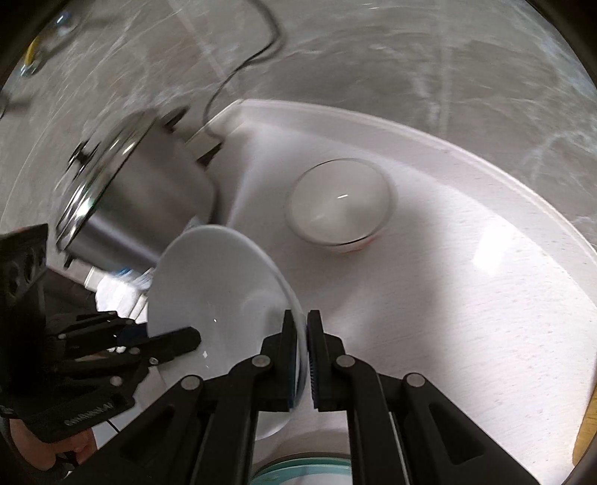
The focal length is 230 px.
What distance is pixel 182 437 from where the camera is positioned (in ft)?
0.136

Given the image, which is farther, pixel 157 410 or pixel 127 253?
pixel 127 253

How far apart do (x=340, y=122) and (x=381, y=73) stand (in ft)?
0.404

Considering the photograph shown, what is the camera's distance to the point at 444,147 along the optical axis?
0.217 m

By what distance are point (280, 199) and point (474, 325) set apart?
0.995 feet

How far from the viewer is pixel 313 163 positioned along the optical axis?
1.113ft

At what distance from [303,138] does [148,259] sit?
0.325 m

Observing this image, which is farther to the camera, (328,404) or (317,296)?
(317,296)

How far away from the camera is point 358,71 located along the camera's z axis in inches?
8.34

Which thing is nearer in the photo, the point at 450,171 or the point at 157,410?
the point at 157,410

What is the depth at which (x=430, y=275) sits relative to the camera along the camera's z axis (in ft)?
0.722

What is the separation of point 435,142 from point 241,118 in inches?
17.38

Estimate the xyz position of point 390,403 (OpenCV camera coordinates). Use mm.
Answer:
(31, 50, 62)

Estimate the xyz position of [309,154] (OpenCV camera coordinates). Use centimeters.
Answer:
(1.8, -17.1, 35.1)

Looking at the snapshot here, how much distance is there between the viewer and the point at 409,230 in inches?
9.80

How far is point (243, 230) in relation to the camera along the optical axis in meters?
0.328

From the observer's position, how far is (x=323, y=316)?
0.242 m

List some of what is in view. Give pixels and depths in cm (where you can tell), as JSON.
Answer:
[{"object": "marble wall", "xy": [410, 56]}, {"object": "white counter", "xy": [466, 306], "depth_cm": 19.3}, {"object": "steel pot", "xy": [138, 194], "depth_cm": 21.3}, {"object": "cable", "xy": [247, 61]}]
